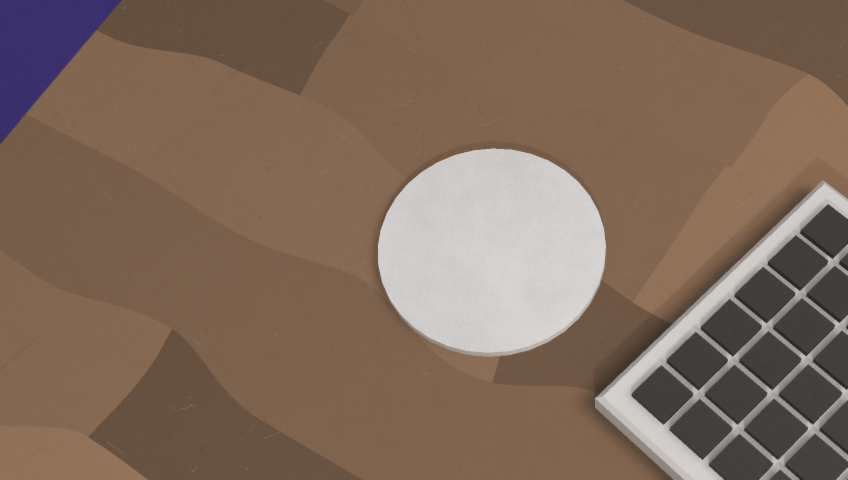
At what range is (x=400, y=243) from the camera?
1.867 ft

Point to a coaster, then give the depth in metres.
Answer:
(492, 252), 0.563 metres

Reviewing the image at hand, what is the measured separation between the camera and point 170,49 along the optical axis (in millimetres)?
631

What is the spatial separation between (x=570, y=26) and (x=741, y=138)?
0.092m

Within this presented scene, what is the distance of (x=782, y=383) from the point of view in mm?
515

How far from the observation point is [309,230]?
22.87 inches

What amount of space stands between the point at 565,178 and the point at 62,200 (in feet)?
0.710

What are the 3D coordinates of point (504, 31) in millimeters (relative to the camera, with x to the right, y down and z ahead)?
(36, -93, 617)

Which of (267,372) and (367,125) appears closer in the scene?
(267,372)

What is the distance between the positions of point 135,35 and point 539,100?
0.189 metres

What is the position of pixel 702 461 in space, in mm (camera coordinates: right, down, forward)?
(101, 80, 504)

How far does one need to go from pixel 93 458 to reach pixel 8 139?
6.28 inches

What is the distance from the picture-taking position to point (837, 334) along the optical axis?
0.521 m

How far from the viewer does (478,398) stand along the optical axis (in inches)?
21.23

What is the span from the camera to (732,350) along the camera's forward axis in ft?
1.704

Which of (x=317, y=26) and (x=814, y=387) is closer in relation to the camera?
(x=814, y=387)

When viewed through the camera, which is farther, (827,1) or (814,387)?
(827,1)

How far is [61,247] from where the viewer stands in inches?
23.21
